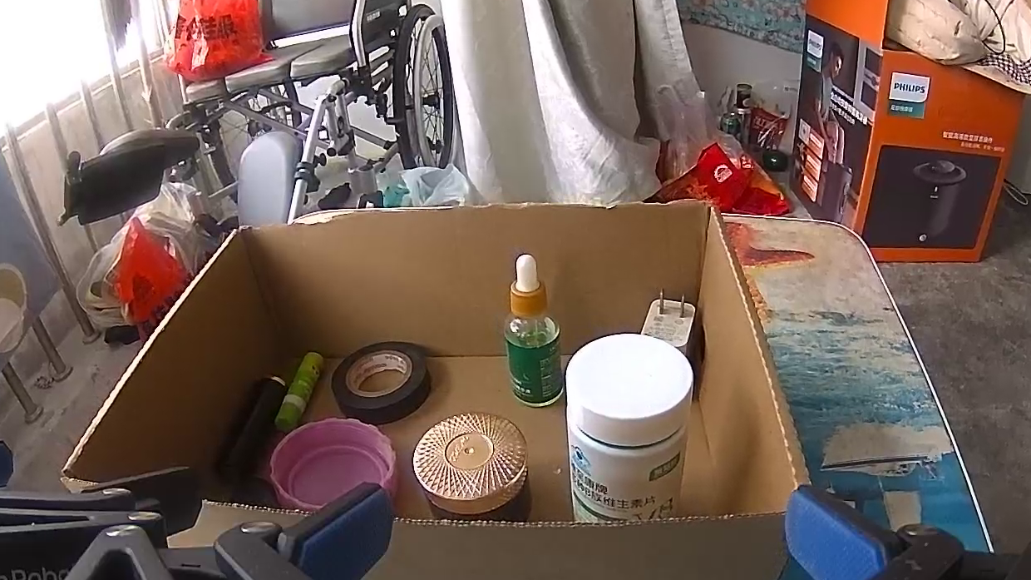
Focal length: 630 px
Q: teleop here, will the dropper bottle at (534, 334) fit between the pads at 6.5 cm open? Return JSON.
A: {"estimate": true}
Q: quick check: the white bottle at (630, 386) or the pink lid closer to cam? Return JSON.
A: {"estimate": "white bottle"}
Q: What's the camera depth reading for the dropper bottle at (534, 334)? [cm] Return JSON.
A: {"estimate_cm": 38.0}
